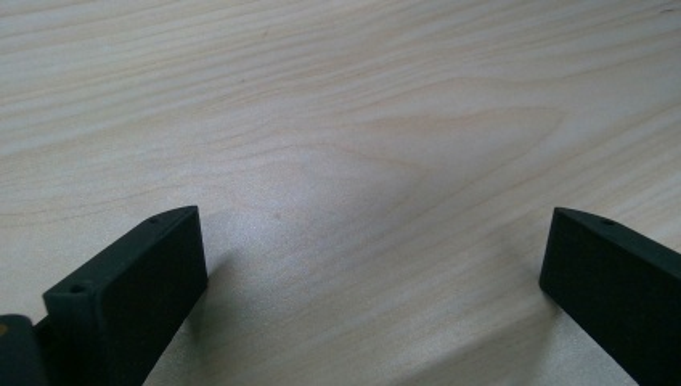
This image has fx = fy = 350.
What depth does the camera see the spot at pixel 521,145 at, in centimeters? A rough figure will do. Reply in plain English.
The spot at pixel 521,145 has a depth from the camera of 17 cm.

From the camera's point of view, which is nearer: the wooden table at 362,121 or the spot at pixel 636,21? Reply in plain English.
Looking at the wooden table at 362,121 and the spot at pixel 636,21, the camera sits closer to the wooden table at 362,121.

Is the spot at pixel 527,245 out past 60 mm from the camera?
yes

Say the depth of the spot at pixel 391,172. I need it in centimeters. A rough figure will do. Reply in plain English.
Looking through the camera, the spot at pixel 391,172 is about 16 cm away.

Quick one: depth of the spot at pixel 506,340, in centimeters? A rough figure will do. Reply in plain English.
The spot at pixel 506,340 lies at roughly 13 cm from the camera.

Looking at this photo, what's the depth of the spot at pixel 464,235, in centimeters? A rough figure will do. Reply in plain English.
The spot at pixel 464,235 has a depth from the camera of 15 cm.

